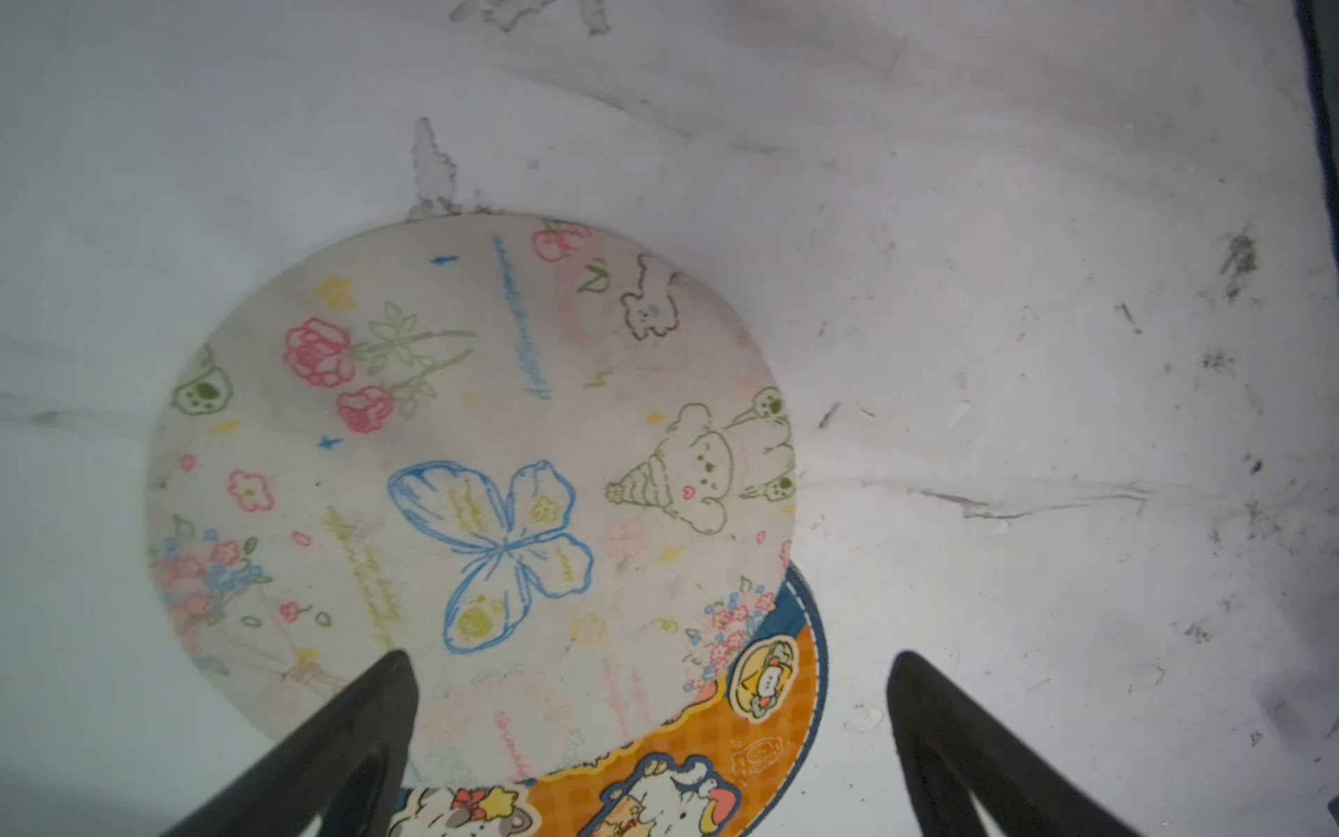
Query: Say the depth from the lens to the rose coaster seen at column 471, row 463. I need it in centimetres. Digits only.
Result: 13.2
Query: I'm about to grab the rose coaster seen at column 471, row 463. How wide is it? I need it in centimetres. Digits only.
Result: 18.0
